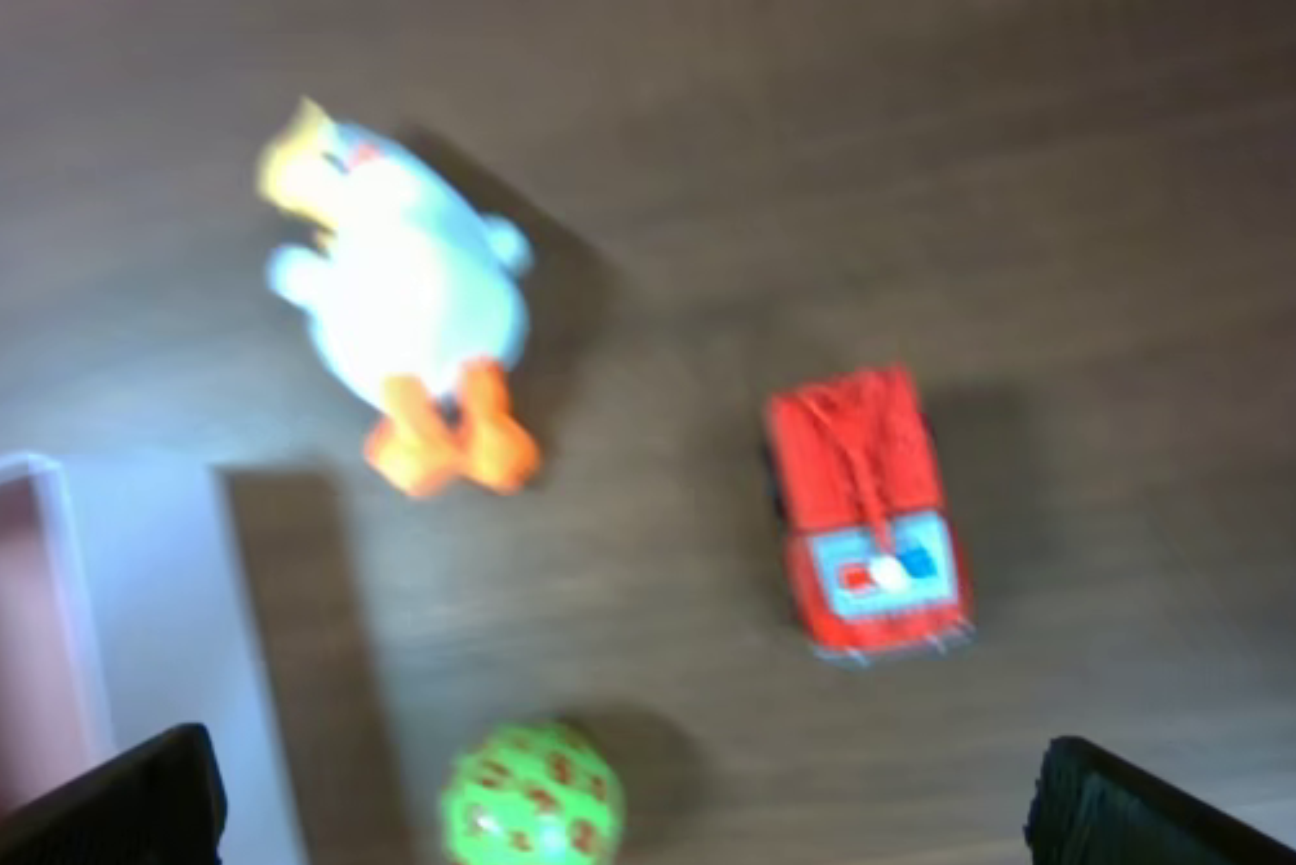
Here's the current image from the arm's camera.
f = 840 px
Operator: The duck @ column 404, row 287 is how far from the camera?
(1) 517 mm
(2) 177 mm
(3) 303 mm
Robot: (3)
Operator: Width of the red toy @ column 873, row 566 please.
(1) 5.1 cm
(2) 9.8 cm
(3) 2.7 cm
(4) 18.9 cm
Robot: (1)
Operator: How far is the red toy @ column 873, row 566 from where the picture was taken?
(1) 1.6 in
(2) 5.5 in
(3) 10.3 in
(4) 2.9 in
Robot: (3)
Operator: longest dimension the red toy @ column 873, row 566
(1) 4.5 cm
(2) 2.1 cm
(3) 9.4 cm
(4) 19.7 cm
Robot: (3)
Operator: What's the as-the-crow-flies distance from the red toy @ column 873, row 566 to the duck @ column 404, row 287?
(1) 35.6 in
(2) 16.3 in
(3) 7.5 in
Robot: (3)
